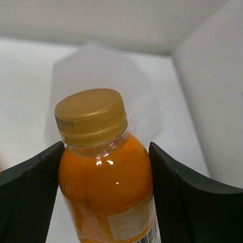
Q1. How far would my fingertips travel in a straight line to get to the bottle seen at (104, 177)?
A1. 0.043 m.

